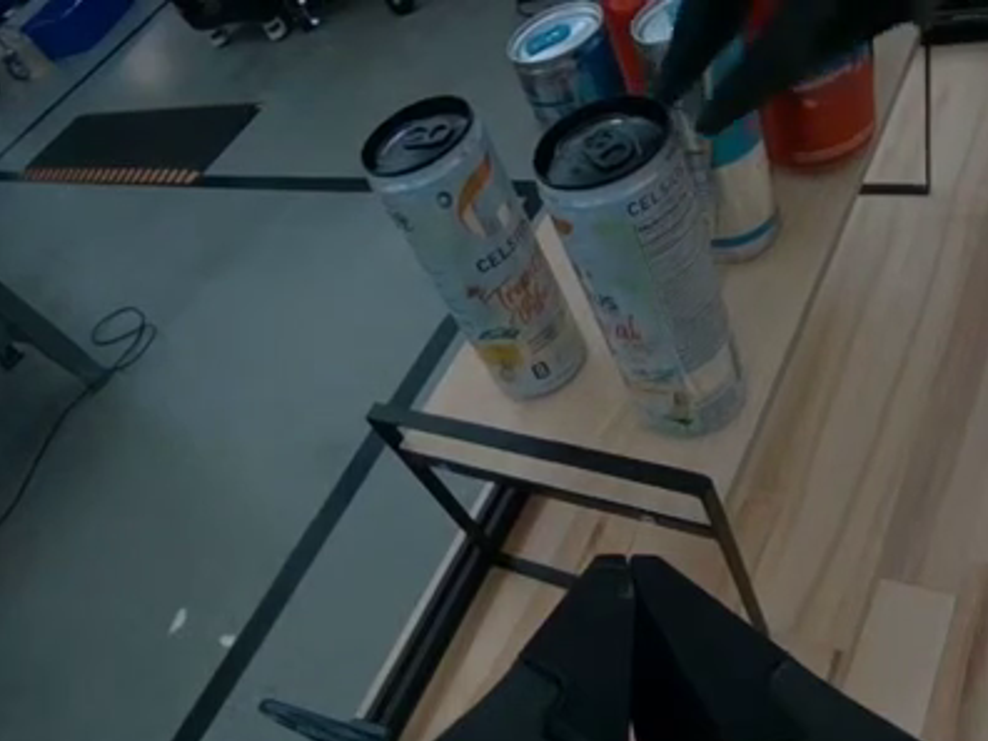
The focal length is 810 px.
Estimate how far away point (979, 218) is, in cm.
60.6
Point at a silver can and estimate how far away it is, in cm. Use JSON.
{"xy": [435, 173], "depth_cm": 33.8}
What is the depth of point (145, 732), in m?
1.664
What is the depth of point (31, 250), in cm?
325.6
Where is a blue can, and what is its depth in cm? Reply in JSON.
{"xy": [562, 53], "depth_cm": 39.7}
